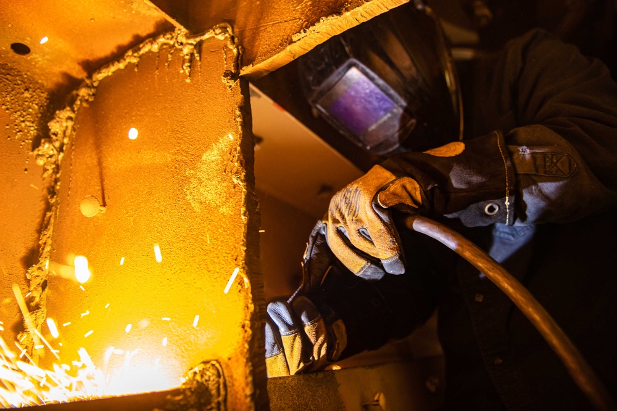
<question>Estimate how far from the lens the leather welding glove @ (369, 222) is. [mm] Roughly is fine. Leave out the unit.</question>
<answer>477</answer>
